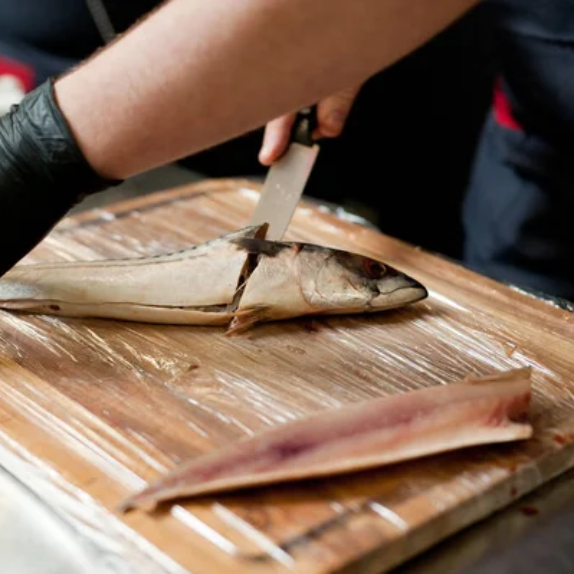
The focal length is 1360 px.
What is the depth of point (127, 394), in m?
0.884
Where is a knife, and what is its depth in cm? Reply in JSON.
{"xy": [288, 177], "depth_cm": 106.8}
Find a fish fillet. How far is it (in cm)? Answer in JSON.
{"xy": [360, 439], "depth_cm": 81.7}
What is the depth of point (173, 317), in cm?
96.8
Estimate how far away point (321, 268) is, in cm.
98.7
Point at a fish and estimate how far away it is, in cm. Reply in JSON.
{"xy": [207, 285], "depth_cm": 97.6}
